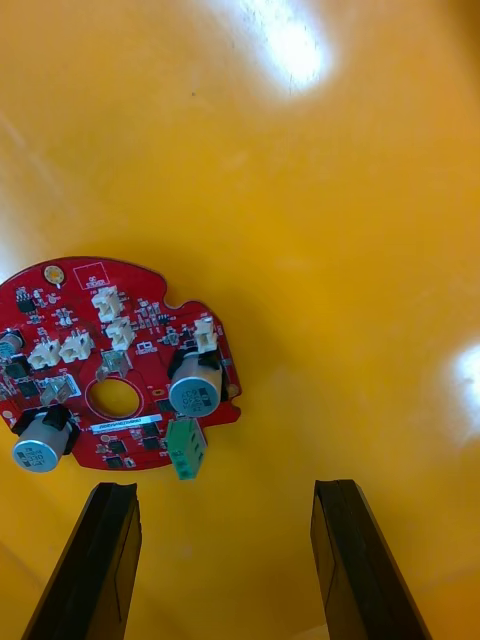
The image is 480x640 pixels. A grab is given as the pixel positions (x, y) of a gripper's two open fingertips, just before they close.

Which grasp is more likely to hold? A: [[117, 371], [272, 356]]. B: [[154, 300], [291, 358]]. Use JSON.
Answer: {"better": "A", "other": "slips"}

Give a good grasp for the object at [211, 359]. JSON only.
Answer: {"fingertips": [[151, 333], [252, 390]]}

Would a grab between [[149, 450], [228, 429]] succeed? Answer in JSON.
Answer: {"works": true}

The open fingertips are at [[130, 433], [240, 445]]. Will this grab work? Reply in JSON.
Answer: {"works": true}

